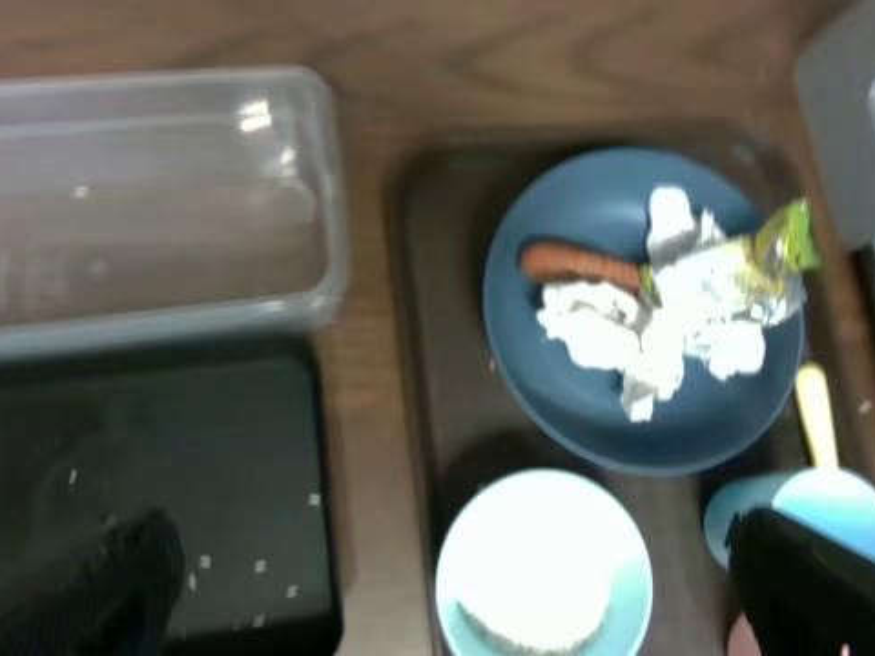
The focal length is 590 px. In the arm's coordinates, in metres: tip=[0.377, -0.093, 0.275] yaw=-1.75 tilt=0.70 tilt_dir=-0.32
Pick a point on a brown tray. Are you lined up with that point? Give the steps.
Brown tray: pixel (482, 440)
Spot straight below the gripper: (395, 486)
Gap right in the image ~ 0.055 m
Gap up in the image ~ 0.029 m
Image right, in the arm's axes = (cos(yaw), sin(yaw)) = (cos(-1.75), sin(-1.75)) = (-0.178, -0.984)
Image up, in the arm's axes = (-sin(yaw), cos(yaw)) = (0.984, -0.178)
Move = gap right * image right + gap up * image up = 0.055 * (-0.178, -0.984) + 0.029 * (0.984, -0.178) = (0.019, -0.059) m
New position = tip + move = (0.377, -0.093) + (0.019, -0.059) = (0.396, -0.152) m
Distance to move = sqrt(0.019**2 + (-0.059)**2) = 0.062 m
Lined up (within 0.02 m)? 0.062 >= 0.02, so no
